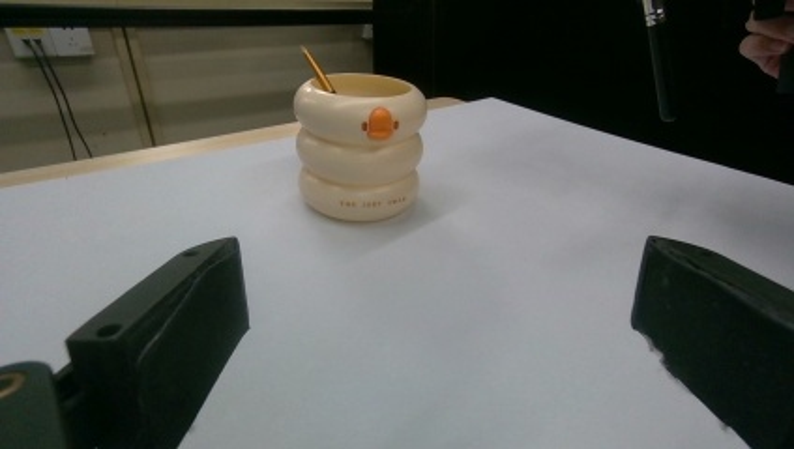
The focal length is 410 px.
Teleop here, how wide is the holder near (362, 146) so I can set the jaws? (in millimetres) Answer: 97 mm.
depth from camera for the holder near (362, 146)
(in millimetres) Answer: 289 mm.
